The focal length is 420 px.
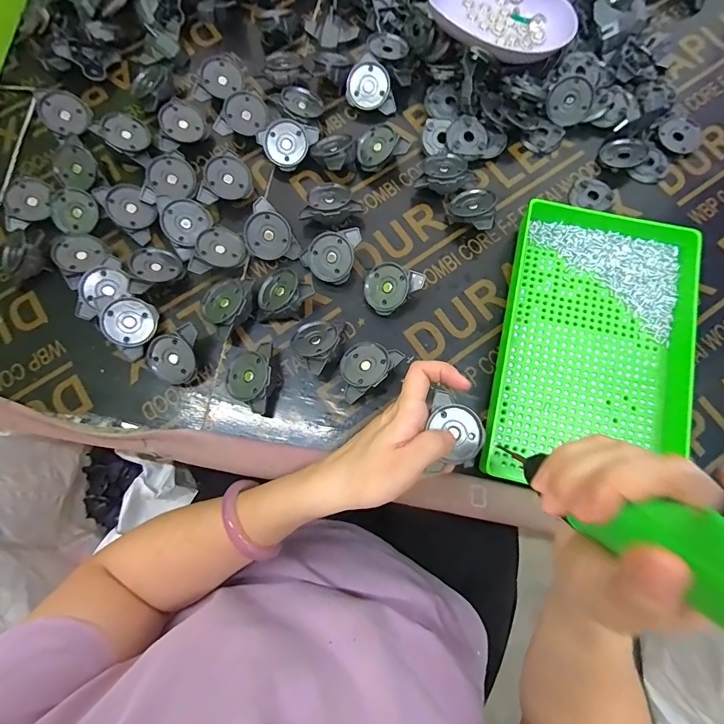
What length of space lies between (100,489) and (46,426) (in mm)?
549

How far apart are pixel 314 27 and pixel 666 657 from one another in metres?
1.168

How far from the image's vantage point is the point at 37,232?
0.390m

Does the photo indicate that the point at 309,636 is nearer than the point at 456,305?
Yes

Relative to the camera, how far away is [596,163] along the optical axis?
0.424 meters

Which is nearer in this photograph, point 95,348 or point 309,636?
point 309,636

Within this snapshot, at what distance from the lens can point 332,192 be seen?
16.08 inches

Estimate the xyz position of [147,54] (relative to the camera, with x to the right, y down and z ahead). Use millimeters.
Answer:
(-228, -328, 453)

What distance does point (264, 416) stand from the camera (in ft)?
1.224

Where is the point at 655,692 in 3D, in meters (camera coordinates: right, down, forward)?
(0.573, 0.645, 0.828)

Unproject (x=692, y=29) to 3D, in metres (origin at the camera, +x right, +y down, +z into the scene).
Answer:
(0.363, -0.365, 0.461)

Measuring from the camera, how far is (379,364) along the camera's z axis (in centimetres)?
36.3

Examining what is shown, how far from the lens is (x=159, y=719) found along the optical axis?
0.737ft

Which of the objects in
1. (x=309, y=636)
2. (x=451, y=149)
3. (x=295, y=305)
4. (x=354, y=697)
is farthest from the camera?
(x=451, y=149)

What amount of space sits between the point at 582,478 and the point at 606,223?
293 millimetres

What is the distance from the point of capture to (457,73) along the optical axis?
0.421 m

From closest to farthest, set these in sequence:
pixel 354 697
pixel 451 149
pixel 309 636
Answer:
pixel 354 697 < pixel 309 636 < pixel 451 149

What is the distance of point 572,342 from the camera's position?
37.1 centimetres

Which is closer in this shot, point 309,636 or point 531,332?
point 309,636

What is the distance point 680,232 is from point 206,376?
0.439m

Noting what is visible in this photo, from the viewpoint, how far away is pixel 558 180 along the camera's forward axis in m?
0.423

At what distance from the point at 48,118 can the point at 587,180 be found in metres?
0.532

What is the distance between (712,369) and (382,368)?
0.295 meters
